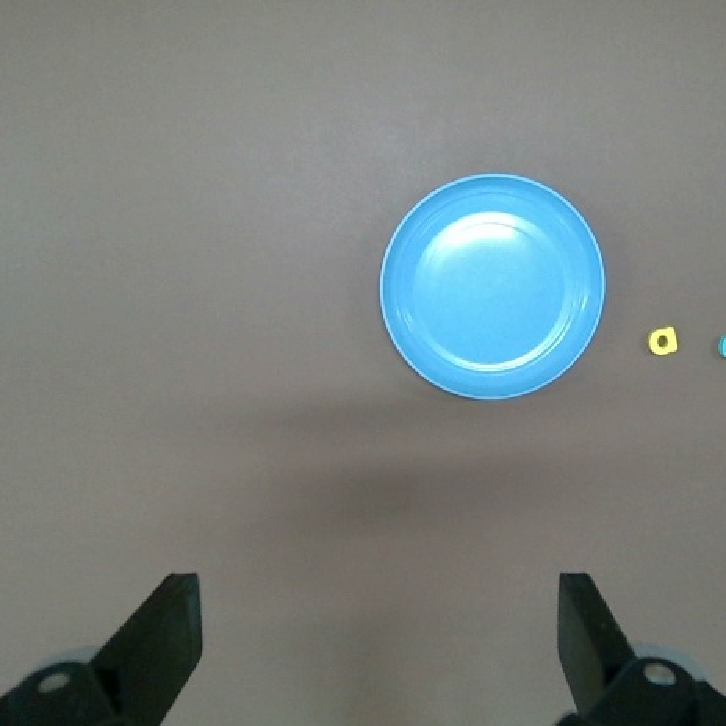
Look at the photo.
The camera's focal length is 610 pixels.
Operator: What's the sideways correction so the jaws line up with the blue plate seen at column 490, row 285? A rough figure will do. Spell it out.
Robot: Right: three inches
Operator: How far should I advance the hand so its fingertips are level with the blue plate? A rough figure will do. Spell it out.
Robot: Sixteen inches
